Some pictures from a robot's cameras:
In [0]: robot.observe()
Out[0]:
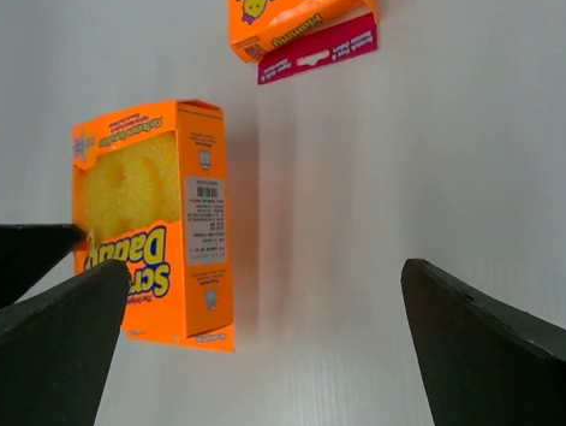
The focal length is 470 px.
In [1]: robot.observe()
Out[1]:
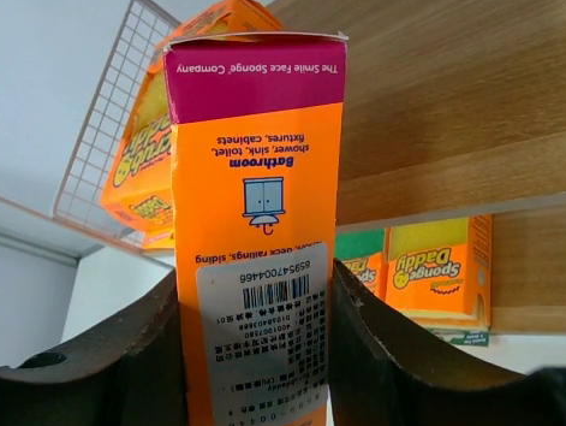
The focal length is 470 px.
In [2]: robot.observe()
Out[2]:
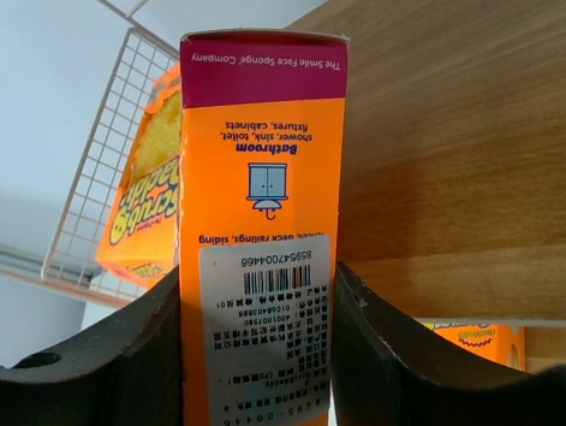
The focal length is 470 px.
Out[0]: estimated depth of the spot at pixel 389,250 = 28.7 centimetres
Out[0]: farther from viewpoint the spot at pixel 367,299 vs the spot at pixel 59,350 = The spot at pixel 367,299
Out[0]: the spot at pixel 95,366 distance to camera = 12.2 centimetres
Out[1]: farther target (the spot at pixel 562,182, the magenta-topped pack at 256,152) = The spot at pixel 562,182
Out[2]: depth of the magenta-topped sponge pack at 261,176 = 10.8 centimetres
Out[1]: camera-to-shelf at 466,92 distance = 18.7 centimetres
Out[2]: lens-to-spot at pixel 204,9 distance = 45.3 centimetres
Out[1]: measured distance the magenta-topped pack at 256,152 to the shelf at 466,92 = 11.9 centimetres
